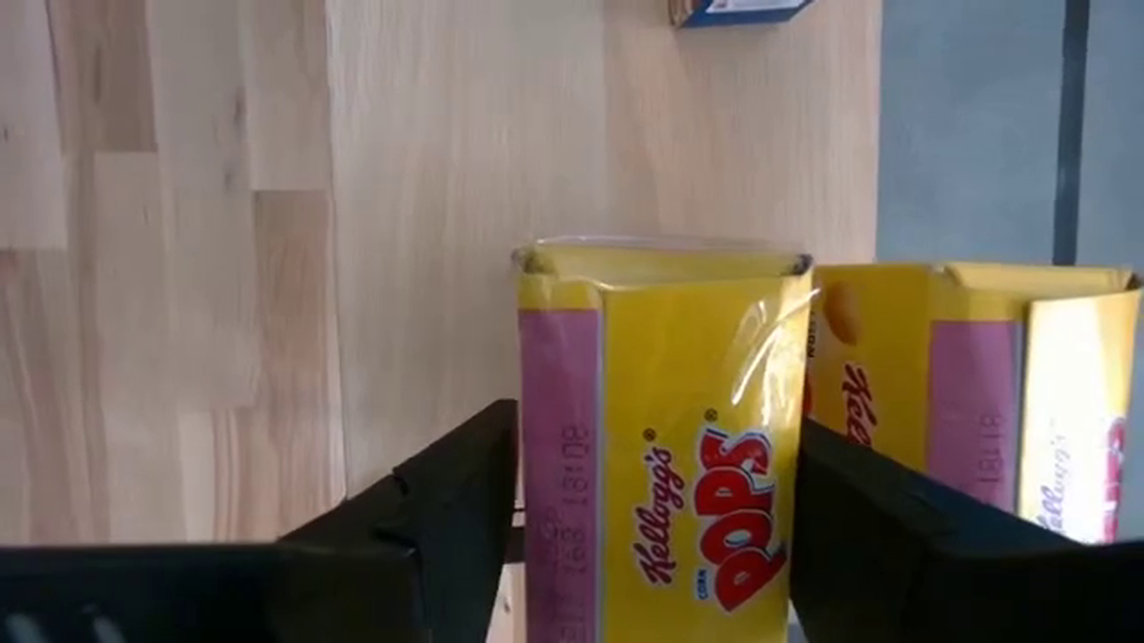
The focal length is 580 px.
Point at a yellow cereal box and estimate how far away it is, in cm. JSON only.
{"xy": [665, 324], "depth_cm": 7.5}
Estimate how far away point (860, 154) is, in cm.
21.8
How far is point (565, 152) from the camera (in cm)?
19.7
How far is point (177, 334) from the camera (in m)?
0.309
